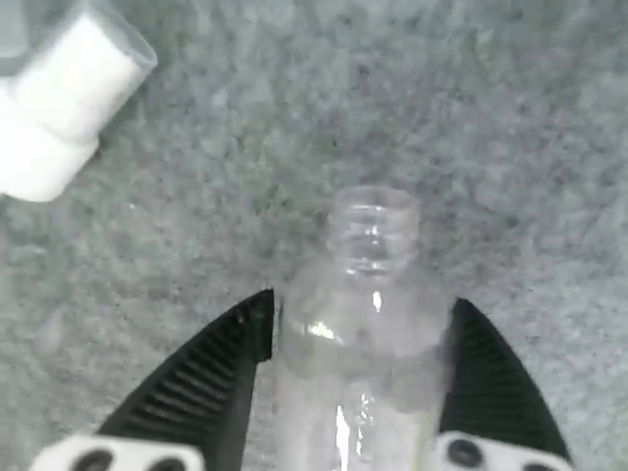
The camera sees the point at (390, 83) at a depth of 10 centimeters.
From the camera's viewpoint, the closer of the point at (266, 399) and the point at (158, 418) is the point at (158, 418).
The camera is separated from the point at (265, 339) by 11 centimeters.
Along the camera's viewing axis, the point at (124, 352) is 13 centimeters out.
In the real scene, the point at (561, 143) and the point at (390, 83) are separated by 4 centimeters, point to point.
